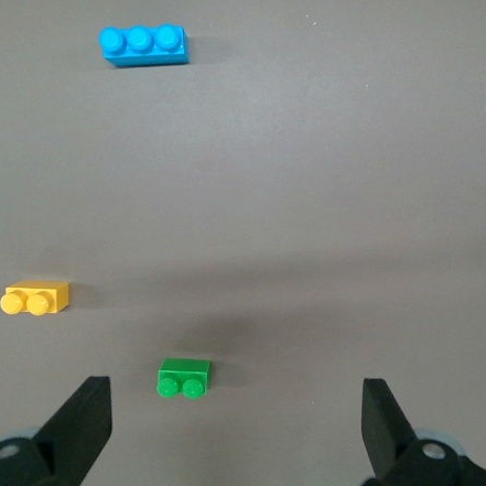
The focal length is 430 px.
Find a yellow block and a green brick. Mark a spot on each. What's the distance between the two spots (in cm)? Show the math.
Yellow block: pixel (40, 298), depth ~ 51.5 cm
Green brick: pixel (185, 376), depth ~ 54.2 cm
Offset in the image plane ~ 20.1 cm
Depth offset = 54.2 - 51.5 = 2.7 cm
Distance = sqrt(offset in the image plane**2 + depth offset**2) = sqrt(20.1**2 + 2.7**2) = 20.3 cm
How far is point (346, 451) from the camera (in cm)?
60.8
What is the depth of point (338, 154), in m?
0.554
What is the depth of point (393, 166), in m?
0.558
